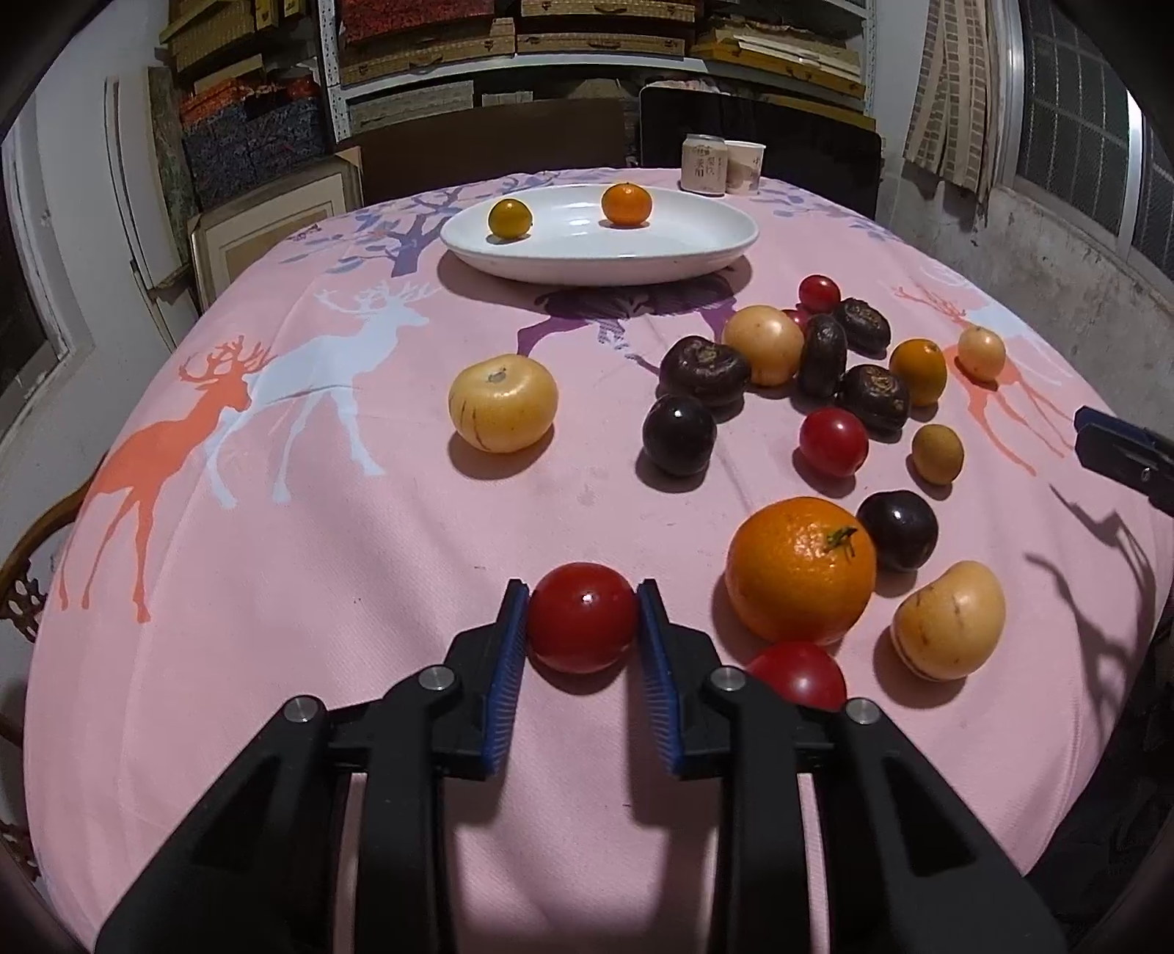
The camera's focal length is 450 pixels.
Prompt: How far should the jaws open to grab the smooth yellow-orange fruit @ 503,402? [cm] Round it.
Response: About 4 cm.

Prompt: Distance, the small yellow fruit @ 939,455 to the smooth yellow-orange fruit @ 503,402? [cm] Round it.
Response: About 19 cm.

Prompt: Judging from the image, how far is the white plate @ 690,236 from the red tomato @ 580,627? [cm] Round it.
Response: About 37 cm.

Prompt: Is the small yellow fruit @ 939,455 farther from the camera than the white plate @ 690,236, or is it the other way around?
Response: The white plate.

